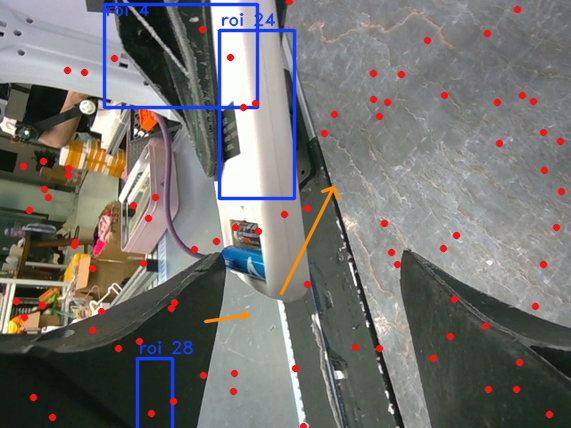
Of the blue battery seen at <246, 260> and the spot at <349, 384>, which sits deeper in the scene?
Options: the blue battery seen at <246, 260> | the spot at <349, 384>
the spot at <349, 384>
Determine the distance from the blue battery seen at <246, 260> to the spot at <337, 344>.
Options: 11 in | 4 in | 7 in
11 in
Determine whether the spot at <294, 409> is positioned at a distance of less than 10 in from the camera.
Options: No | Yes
No
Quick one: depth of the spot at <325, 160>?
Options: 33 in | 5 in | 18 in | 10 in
18 in
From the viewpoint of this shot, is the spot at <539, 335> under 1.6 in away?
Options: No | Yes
No
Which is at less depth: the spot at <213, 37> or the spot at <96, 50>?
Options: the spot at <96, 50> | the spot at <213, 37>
the spot at <213, 37>
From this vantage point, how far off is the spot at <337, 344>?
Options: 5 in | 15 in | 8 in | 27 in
15 in
